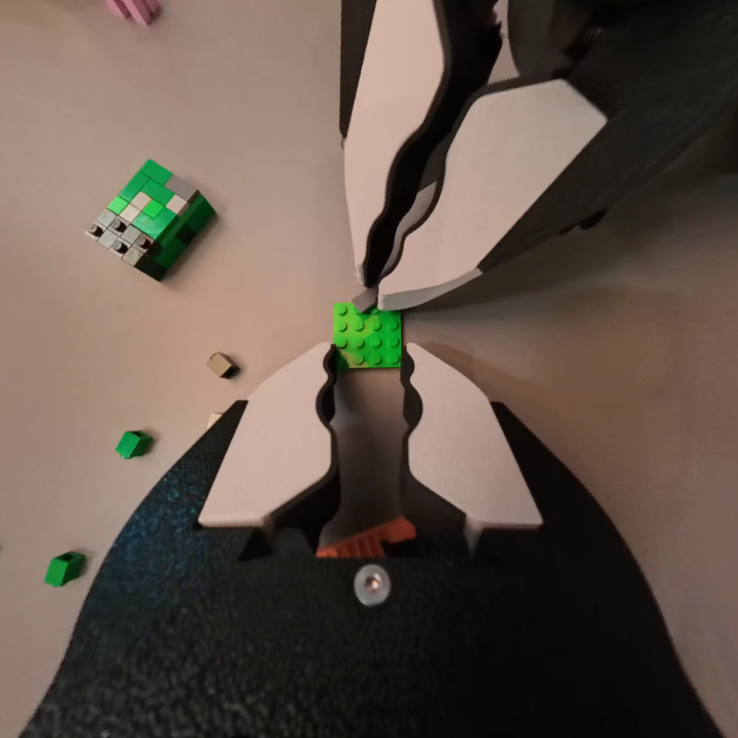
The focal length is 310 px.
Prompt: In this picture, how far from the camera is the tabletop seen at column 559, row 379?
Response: 14.1 cm

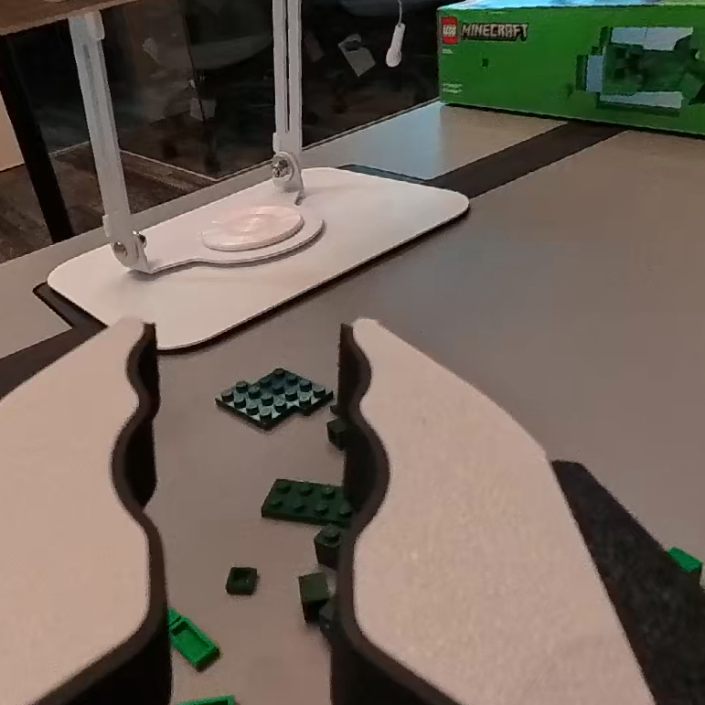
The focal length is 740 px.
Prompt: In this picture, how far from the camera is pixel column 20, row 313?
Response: 40.5 cm

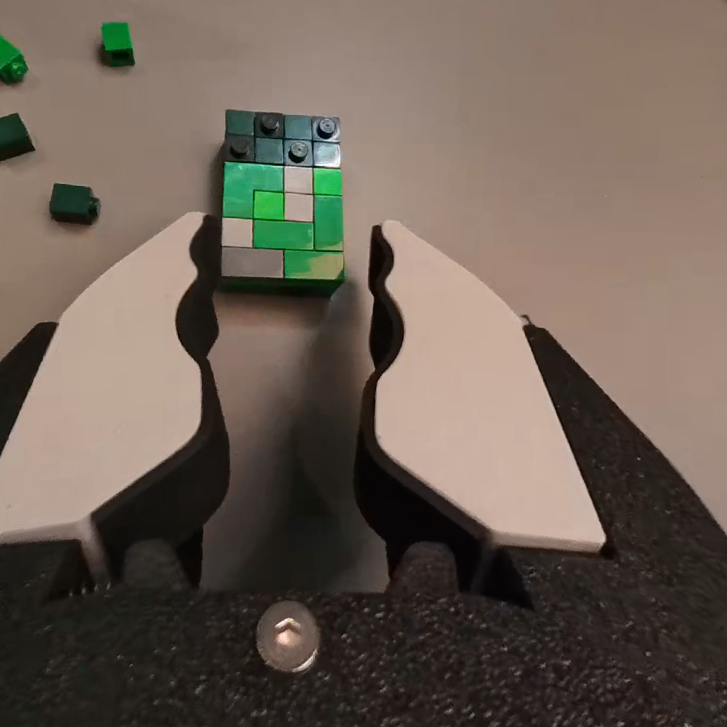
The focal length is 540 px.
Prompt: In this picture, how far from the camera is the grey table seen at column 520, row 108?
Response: 18.2 cm

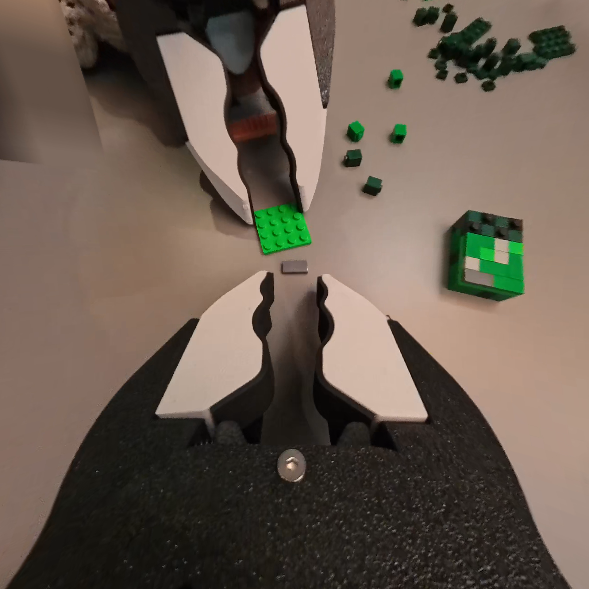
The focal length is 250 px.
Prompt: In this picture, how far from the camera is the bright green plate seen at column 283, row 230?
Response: 16.4 cm

